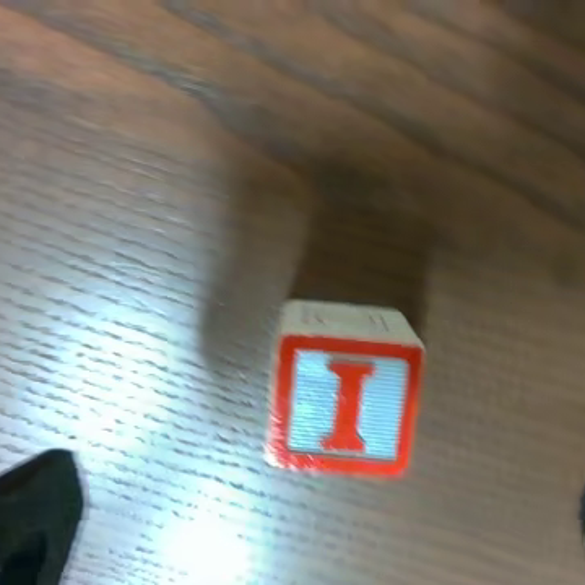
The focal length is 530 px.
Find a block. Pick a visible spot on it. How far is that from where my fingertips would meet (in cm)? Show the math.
Where the fingertips would meet: at (322, 480), depth: about 9.5 cm
Block: at (350, 348), depth: about 10.5 cm
Ahead = object depth - fingertip depth = 10.5 - 9.5 = 1.0 cm
Right of the fingertips: about 0.5 cm
Down from the fingertips: about -2.3 cm
Straight-line distance = sqrt(ahead^2 + right^2 + down^2) = sqrt(1.0^2 + 0.5^2 + (-2.3)^2) = 2.6 cm
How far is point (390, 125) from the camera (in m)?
0.126
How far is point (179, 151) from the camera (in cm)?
12.6
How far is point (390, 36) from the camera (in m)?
0.122
